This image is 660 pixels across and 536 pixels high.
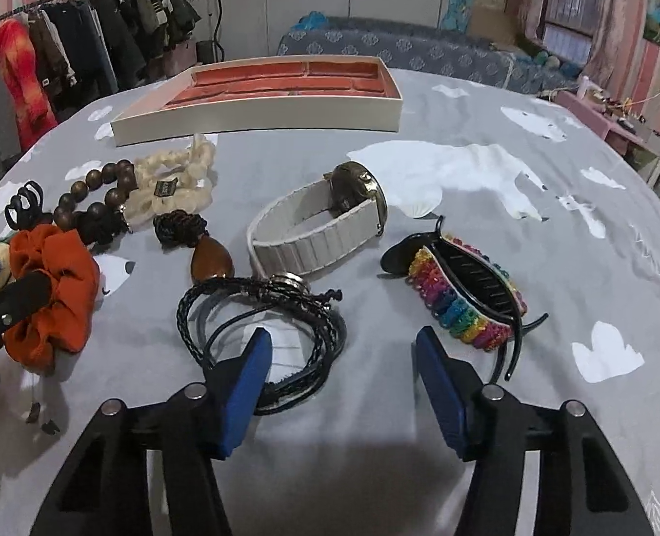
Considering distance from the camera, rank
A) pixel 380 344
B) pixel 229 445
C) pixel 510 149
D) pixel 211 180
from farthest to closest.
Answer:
pixel 510 149, pixel 211 180, pixel 380 344, pixel 229 445

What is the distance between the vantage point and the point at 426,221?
0.183 m

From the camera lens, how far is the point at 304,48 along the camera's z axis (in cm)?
122.7

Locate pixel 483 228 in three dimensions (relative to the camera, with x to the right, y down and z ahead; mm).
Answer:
(100, -25, 178)

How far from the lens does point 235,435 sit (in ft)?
0.230

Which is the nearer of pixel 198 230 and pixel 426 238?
pixel 426 238

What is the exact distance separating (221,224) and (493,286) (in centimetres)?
16.1

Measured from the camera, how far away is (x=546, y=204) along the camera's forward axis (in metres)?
0.198

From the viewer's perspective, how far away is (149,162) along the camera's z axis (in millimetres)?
193

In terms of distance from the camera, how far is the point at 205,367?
111 millimetres

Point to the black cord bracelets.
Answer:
(326,338)

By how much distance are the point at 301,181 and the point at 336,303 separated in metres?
0.109

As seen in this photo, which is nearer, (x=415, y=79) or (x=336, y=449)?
(x=336, y=449)

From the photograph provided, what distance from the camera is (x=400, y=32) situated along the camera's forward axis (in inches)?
92.17

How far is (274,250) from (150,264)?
0.290 ft

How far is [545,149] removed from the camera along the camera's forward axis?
266 mm

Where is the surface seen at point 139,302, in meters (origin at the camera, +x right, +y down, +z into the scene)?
(-0.106, 0.020, 0.143)

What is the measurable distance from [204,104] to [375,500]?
1.079 ft
